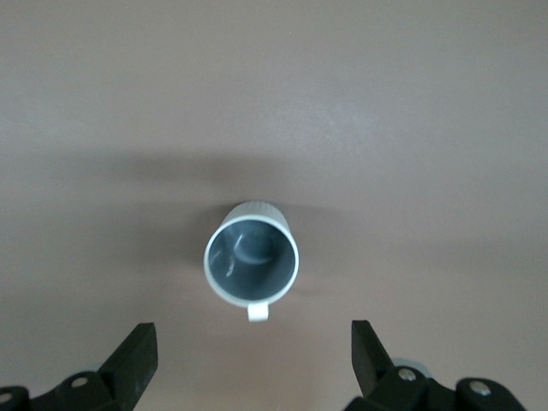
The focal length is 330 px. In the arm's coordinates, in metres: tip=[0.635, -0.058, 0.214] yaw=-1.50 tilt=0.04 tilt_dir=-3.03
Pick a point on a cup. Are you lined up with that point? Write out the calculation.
Cup: pixel (252, 264)
Spot straight below the gripper: (264, 230)
Gap right in the picture: about -0.015 m
Gap up in the picture: about -0.039 m
Picture right, in the arm's axes = (cos(yaw), sin(yaw)) = (cos(-1.50), sin(-1.50)) = (0.071, -0.997)
Picture up, in the arm's axes = (-sin(yaw), cos(yaw)) = (0.997, 0.071)
Move = gap right * picture right + gap up * picture up = -0.015 * (0.071, -0.997) + (-0.039) * (0.997, 0.071) = (-0.040, 0.012) m
Goal = tip + move = (0.635, -0.058) + (-0.040, 0.012) = (0.595, -0.046) m
Length of the move = sqrt((-0.040)^2 + 0.012^2) = 0.042 m
Lined up (within 0.02 m)? 0.042 >= 0.02, so no
